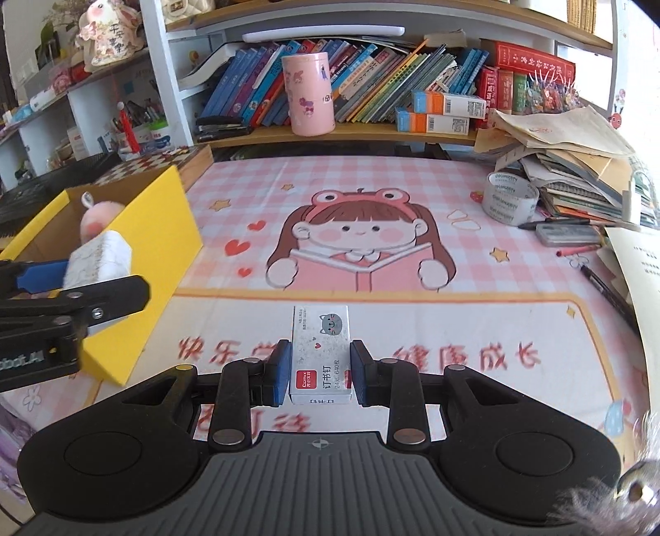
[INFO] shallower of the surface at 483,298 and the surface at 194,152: surface at 483,298
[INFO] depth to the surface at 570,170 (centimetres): 32.9
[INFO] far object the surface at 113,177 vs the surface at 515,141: surface at 113,177
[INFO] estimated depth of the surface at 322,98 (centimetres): 49.4
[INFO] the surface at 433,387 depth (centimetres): 8.4
